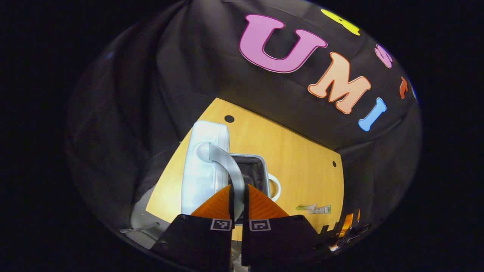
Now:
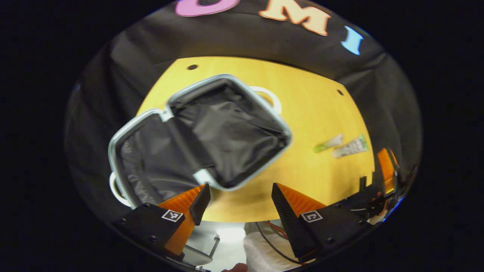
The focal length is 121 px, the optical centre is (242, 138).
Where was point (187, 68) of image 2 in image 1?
[225, 117]
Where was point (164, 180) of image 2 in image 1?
hidden
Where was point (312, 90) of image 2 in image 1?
[312, 162]
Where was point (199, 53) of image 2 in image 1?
[237, 102]
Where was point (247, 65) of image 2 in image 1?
[272, 131]
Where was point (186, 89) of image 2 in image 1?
[229, 154]
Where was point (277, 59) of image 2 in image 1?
[297, 130]
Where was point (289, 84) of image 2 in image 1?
[297, 156]
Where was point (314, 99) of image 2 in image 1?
[311, 171]
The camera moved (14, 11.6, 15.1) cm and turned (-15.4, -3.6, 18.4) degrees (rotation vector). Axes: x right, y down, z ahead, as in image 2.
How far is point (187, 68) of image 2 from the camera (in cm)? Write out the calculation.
Same point in image 1: (225, 117)
Lens distortion: too large to triangulate
Depth ~ 44.8 cm
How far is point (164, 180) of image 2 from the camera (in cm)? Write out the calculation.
Same point in image 1: hidden, so can't triangulate
Depth ~ 24.1 cm
